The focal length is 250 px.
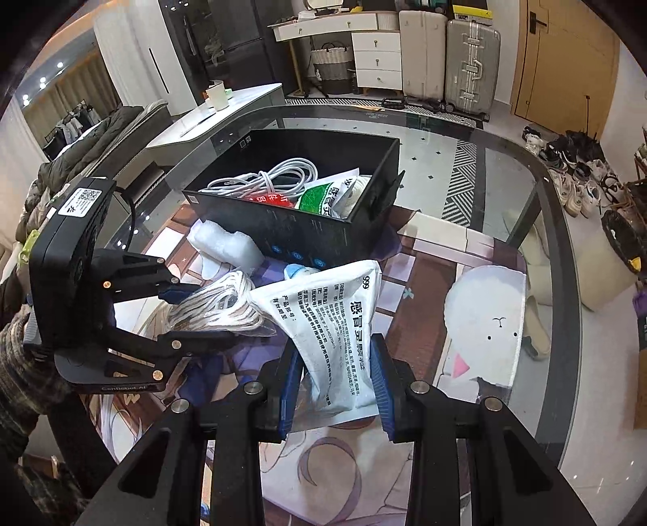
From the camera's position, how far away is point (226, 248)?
199 mm

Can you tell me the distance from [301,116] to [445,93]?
1.422 m

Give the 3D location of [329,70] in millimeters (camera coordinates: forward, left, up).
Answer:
(1428, 49, 1649)

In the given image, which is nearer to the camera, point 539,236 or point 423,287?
point 423,287

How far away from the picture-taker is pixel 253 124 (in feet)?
1.691

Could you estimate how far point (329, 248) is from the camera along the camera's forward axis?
0.173 meters

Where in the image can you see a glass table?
[506,194]

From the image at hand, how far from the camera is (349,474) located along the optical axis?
0.426 feet

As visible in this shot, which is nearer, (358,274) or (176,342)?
(358,274)

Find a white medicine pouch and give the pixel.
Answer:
[340, 320]

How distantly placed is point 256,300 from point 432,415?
8.3 cm

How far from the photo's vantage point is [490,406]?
6.2cm

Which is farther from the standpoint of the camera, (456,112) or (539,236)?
(456,112)

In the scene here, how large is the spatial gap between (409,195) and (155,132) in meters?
1.790

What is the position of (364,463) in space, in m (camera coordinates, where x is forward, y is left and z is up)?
(0.133, -0.019, -0.123)

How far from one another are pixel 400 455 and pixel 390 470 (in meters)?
0.013

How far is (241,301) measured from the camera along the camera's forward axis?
0.173 metres

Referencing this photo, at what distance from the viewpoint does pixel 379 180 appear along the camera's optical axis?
0.172 m

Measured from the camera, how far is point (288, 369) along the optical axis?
90mm
